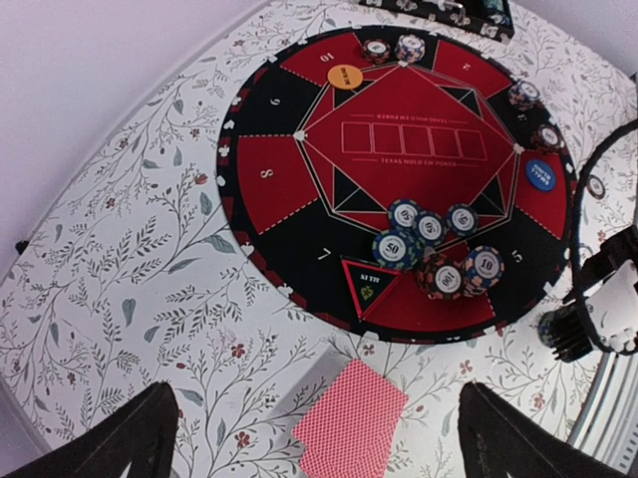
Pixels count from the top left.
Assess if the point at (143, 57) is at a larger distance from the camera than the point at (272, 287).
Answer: yes
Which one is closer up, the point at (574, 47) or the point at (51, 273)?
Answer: the point at (51, 273)
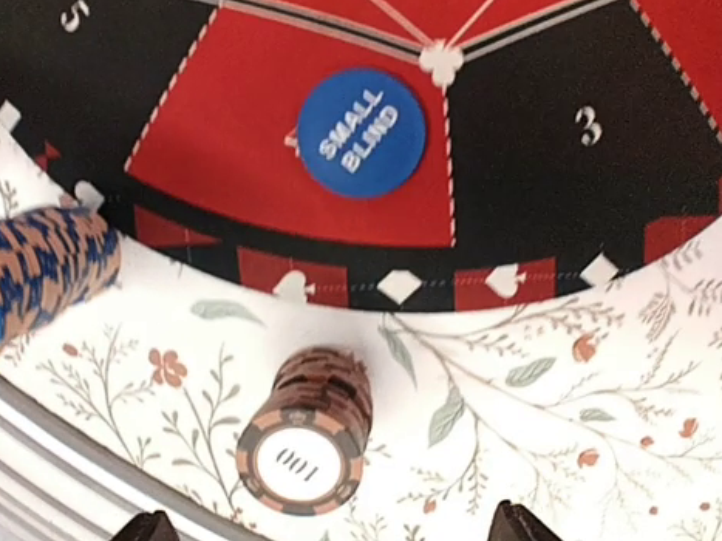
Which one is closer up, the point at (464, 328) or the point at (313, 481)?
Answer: the point at (313, 481)
